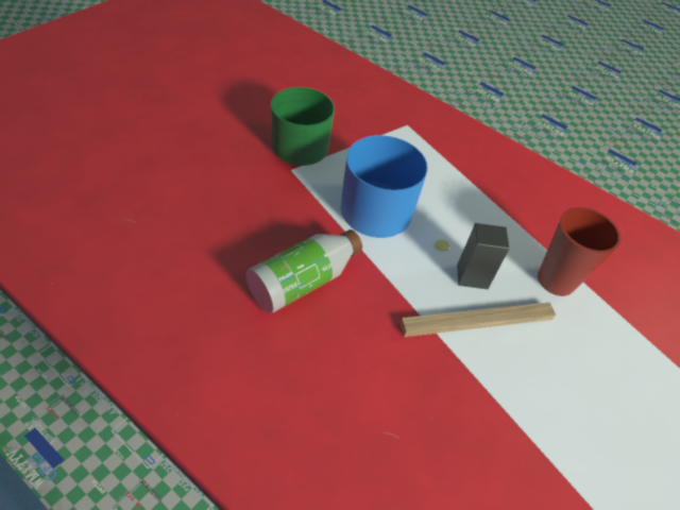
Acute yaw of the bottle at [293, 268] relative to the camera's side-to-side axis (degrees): 38
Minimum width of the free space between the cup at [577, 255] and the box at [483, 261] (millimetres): 56
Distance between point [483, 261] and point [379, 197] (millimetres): 139
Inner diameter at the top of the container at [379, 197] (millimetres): 96
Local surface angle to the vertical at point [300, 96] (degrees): 1
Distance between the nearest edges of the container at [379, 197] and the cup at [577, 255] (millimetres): 158
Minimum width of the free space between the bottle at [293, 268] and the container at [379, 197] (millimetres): 30
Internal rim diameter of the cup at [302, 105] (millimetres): 81
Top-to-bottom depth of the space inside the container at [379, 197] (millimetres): 77
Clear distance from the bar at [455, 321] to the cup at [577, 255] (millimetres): 23
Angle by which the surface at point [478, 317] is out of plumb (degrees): 89
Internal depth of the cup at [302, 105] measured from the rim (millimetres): 65
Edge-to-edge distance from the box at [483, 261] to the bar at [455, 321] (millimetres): 33
